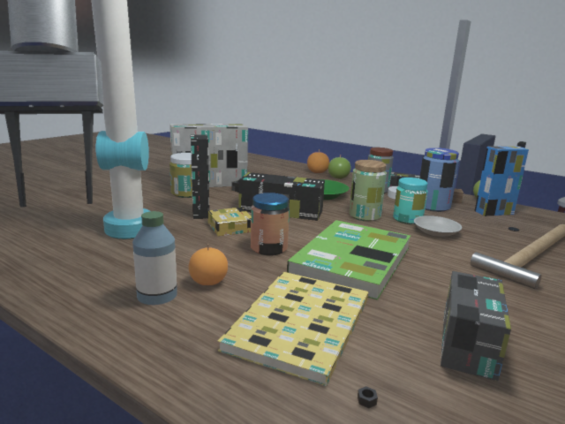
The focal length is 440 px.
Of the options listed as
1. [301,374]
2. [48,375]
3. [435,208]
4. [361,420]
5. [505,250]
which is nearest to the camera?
[361,420]

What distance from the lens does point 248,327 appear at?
1.861 ft

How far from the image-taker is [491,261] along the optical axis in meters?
0.770

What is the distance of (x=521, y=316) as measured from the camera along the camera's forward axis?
25.46 inches

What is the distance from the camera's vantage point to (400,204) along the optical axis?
991mm

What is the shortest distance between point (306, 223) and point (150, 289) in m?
0.433

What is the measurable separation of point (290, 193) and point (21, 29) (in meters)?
0.611

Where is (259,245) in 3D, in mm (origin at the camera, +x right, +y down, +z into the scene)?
(-43, 61, 802)

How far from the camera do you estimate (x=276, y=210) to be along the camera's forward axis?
782 millimetres

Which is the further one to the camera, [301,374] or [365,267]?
[365,267]

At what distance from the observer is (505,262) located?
760 mm

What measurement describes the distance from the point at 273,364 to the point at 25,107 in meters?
0.420

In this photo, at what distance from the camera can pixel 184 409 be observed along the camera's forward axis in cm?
45.2

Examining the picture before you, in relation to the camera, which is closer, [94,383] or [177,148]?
[94,383]

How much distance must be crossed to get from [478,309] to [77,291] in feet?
1.848

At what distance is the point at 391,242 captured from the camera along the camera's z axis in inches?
32.41

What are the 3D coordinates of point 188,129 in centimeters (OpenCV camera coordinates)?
(-24.6, -21.6, 114.2)
